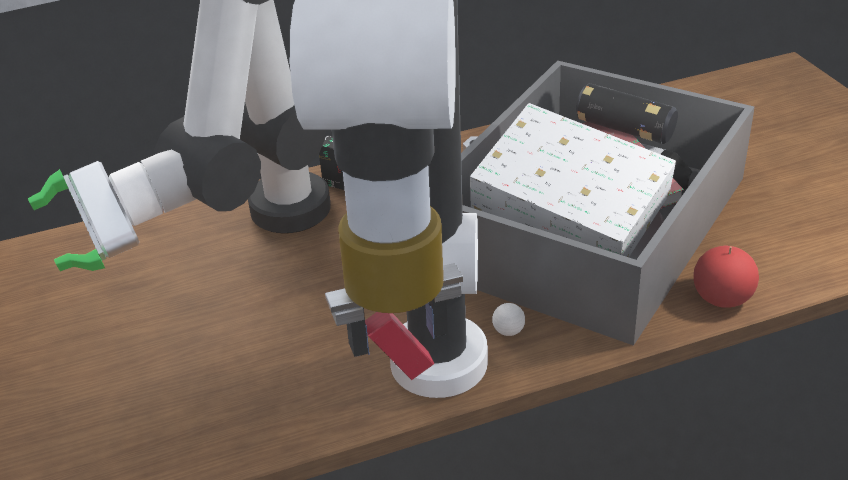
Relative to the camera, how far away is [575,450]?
218.7 cm

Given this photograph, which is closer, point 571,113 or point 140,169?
point 140,169

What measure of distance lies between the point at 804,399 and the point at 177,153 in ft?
5.20

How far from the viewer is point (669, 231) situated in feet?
4.08

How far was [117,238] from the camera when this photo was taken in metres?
1.19

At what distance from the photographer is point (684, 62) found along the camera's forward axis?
3.48 m

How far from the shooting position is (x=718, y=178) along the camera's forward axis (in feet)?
4.54

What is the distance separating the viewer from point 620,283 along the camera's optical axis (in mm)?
1212

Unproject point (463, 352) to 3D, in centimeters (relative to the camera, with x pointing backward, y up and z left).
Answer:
(-121.0, -13.0, -4.6)

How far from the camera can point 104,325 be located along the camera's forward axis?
1.33m

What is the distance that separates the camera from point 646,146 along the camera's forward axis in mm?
1477

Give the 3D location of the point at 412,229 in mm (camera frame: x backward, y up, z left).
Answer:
(-716, 7, 8)

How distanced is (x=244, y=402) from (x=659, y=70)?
8.382 ft

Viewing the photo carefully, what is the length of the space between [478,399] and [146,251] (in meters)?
0.54

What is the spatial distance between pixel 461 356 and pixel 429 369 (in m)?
0.04

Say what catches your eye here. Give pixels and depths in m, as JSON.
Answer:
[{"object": "box", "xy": [572, 181], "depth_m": 1.301}, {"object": "block", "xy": [398, 344], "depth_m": 0.795}]

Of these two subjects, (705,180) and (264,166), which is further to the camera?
(264,166)

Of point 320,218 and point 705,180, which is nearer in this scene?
point 705,180
